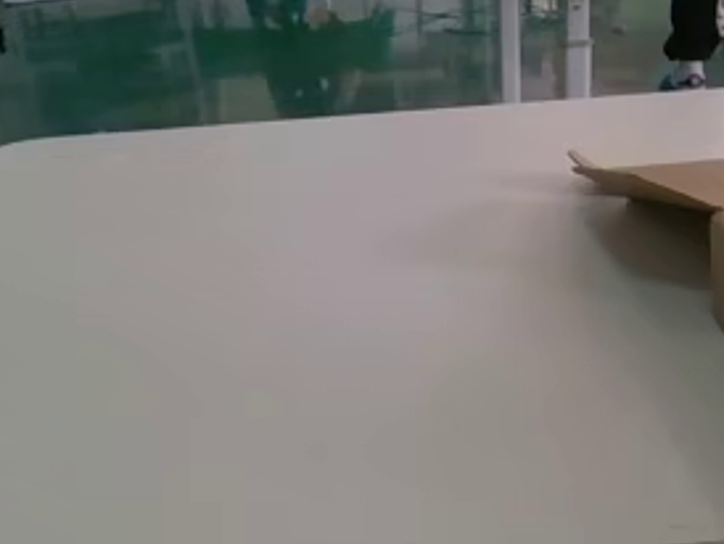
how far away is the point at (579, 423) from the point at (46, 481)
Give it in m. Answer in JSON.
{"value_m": 0.229}

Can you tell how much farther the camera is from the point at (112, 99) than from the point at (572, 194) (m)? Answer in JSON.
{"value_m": 2.987}

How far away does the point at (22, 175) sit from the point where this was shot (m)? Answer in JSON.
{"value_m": 0.817}

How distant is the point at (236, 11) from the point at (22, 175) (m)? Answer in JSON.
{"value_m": 4.072}

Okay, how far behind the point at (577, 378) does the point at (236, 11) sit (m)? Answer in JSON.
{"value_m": 4.257}

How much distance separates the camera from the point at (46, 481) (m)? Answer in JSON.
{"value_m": 0.436}

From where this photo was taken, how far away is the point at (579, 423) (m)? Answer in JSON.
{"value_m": 0.443}

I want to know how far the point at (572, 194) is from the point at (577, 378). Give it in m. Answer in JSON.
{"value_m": 0.248}

